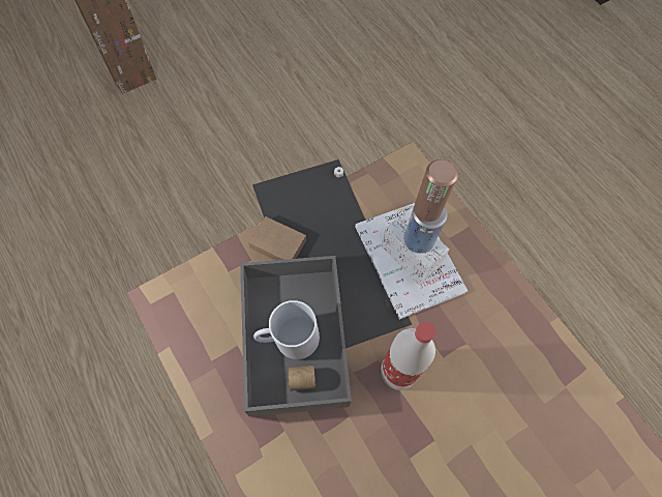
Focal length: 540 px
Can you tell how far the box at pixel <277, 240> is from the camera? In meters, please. 1.19 m.
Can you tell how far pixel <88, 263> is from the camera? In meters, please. 2.10 m.
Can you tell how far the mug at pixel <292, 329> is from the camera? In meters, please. 1.11 m.
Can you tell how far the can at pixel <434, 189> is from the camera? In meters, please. 0.89 m.
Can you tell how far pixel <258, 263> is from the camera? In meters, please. 1.12 m.
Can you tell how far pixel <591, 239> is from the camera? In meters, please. 2.20 m.
